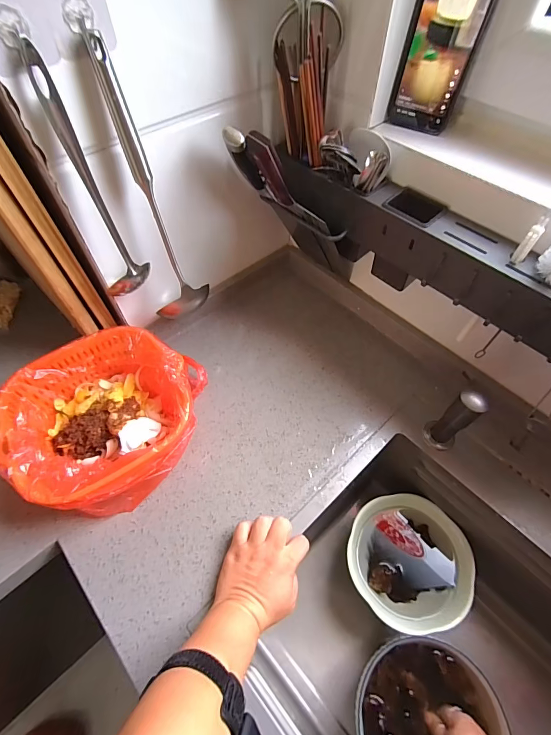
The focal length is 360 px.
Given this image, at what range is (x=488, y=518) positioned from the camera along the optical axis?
0.510 metres

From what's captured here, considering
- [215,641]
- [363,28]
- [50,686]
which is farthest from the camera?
[50,686]

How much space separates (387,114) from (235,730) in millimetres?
674

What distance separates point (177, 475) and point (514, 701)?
627 mm

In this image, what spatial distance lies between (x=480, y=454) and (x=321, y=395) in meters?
0.253

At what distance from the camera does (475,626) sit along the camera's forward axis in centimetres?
59.5

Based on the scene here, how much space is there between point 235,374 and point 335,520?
1.063ft

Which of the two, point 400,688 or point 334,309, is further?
point 334,309

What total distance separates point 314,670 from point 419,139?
77.7cm

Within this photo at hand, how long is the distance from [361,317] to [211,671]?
56.3cm

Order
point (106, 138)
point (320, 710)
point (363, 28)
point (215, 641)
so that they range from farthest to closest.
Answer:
point (320, 710) → point (363, 28) → point (106, 138) → point (215, 641)

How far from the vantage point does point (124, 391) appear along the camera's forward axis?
530 mm

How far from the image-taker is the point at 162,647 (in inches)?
15.93

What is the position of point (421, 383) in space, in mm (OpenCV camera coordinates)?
(245, 26, 603)

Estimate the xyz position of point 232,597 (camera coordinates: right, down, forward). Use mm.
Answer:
(-48, 256, 400)

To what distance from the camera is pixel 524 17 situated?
367 mm

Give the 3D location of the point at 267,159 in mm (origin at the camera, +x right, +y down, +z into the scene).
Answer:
(-9, -239, 411)

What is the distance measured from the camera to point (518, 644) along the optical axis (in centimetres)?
59.4

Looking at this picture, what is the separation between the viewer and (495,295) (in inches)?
16.04

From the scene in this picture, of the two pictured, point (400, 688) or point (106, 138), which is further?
point (400, 688)

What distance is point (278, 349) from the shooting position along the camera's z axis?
638 millimetres

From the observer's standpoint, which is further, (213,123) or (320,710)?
(320,710)

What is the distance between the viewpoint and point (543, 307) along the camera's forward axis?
37.7 centimetres
